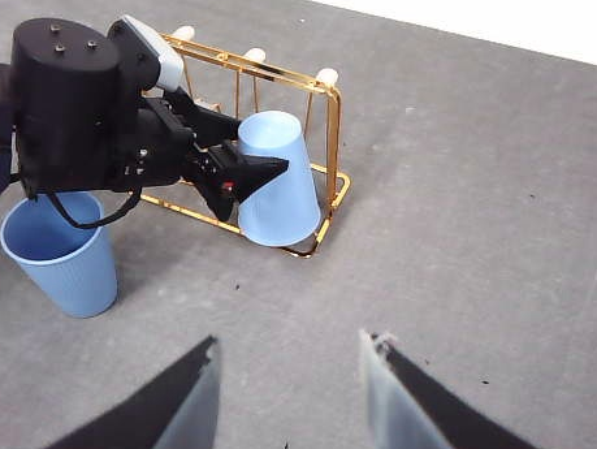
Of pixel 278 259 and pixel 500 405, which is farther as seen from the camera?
pixel 278 259

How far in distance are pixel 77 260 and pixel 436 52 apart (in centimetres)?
57.1

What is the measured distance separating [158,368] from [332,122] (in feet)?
0.89

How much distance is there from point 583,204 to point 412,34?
35.4 cm

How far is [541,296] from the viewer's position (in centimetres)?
57.3

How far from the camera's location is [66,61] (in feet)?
1.11

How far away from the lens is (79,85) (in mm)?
343

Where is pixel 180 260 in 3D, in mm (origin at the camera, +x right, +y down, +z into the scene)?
(-120, 37, 596)

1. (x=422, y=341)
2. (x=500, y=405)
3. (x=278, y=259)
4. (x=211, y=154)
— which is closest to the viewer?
(x=211, y=154)

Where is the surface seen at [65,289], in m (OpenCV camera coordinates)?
(-0.200, 0.056, 0.506)

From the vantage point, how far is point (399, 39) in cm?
83.9

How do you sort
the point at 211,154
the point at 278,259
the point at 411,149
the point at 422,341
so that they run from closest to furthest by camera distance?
the point at 211,154 → the point at 422,341 → the point at 278,259 → the point at 411,149

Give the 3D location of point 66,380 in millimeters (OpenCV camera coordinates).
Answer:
(-203, 137, 515)

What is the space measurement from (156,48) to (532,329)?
412 millimetres

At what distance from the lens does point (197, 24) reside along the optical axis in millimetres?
853

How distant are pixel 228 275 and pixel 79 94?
0.909 feet

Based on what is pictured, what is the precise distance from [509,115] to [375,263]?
0.964ft

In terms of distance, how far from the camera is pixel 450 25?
0.85 m

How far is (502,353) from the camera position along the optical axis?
1.753ft

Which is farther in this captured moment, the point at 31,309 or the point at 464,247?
the point at 464,247

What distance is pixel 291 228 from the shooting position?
547mm

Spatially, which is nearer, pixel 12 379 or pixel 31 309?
pixel 12 379

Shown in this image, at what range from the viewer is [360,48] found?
2.703ft
